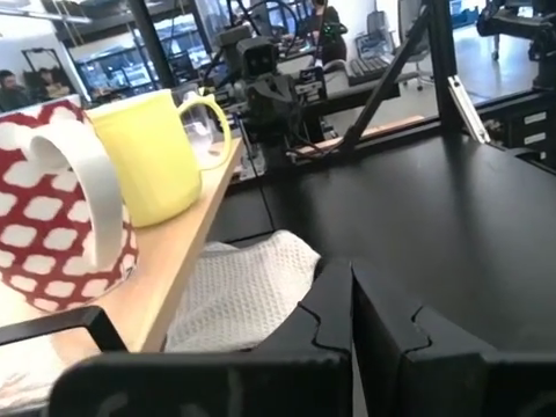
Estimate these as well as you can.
the patterned mug near (36,213) left/right of gripper:
left
remaining stroke from the gripper tips to the patterned mug near (36,213):
7 centimeters
fingers to the handle near (61,145) forward along the gripper's axis:
6 centimeters
the yellow mug near (139,127) from gripper fingertips:
21 centimeters
fingertip-to-handle near (61,145) lateral offset:
left by 12 centimeters
